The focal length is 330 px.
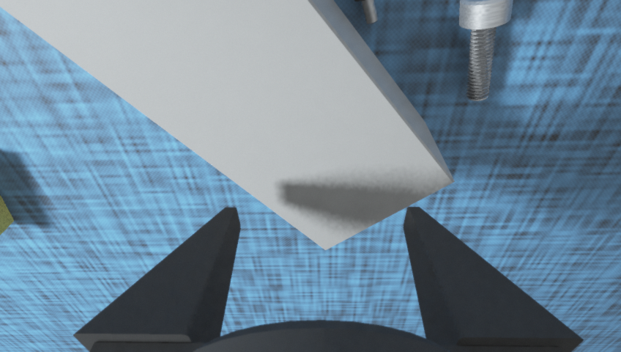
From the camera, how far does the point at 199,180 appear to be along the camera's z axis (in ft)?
0.676

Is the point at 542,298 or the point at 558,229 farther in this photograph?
the point at 542,298

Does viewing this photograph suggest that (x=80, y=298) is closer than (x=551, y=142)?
No

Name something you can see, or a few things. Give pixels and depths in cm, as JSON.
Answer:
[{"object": "box", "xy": [261, 100], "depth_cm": 11.5}, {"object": "bolt", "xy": [482, 40], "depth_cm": 13.8}]

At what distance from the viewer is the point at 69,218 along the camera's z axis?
9.04 inches

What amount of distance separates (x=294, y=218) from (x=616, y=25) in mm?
167

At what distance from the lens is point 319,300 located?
0.294 m

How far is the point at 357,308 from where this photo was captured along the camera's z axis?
302mm

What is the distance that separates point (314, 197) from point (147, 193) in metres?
0.128

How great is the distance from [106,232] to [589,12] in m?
0.306

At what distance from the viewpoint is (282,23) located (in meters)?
0.099

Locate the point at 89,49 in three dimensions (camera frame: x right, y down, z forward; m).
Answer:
(-0.070, -0.040, 0.105)

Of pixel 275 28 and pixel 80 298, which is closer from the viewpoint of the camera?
pixel 275 28

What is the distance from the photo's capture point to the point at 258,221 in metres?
0.230

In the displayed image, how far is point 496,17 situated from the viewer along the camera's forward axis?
4.99 inches

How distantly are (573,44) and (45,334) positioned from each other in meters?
0.493

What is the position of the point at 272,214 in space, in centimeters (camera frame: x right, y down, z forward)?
(-2.6, 2.6, 22.5)

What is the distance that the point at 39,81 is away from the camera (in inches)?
6.53
